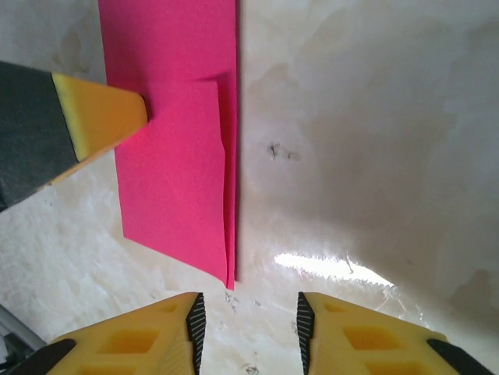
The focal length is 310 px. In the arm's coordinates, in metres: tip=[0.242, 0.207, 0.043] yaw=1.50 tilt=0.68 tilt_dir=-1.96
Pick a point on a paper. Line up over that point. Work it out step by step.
Paper: at (167, 46)
Going straight down, the gripper lands at: (305, 263)
Error right in the image ≈ -0.071 m
Error up in the image ≈ 0.087 m
Image right, in the arm's axes = (cos(yaw), sin(yaw)) = (cos(1.50), sin(1.50)) = (0.071, 0.997)
Image up, in the arm's axes = (-sin(yaw), cos(yaw)) = (-0.997, 0.071)
Move = error right · image right + error up · image up = -0.071 · (0.071, 0.997) + 0.087 · (-0.997, 0.071) = (-0.092, -0.065) m
Goal = tip + move = (0.242, 0.207) + (-0.092, -0.065) = (0.150, 0.142) m
Distance to move = √((-0.092)² + (-0.065)²) = 0.113 m
Lined up before the move (within 0.02 m)? 0.113 ≥ 0.02, so no
